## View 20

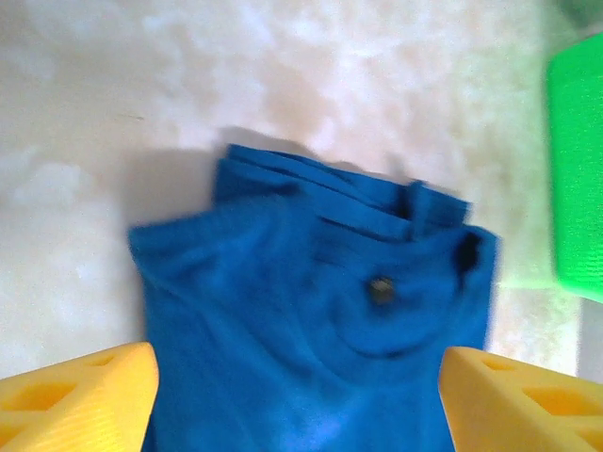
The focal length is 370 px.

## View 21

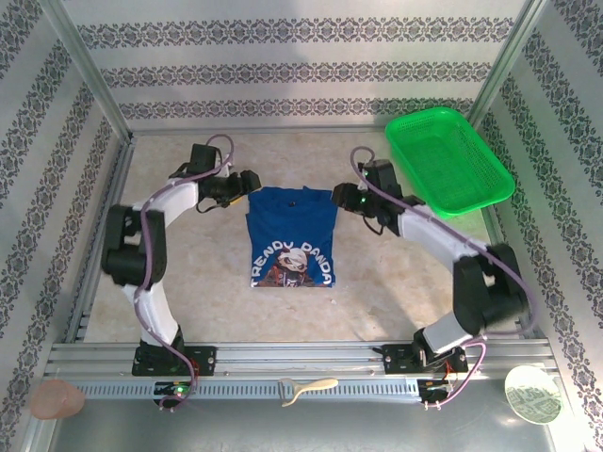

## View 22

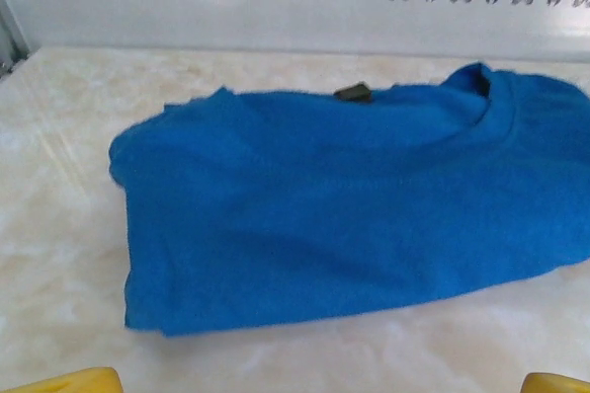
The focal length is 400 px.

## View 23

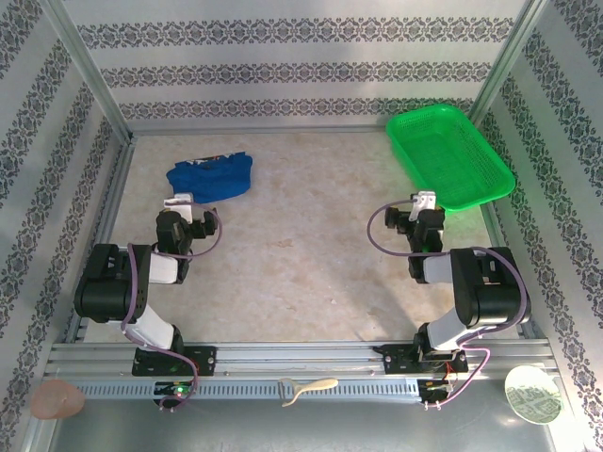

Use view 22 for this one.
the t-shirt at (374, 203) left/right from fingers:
right 0.023 meters
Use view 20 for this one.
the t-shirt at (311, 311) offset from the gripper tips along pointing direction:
0.068 meters
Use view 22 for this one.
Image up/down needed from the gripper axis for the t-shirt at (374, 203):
up
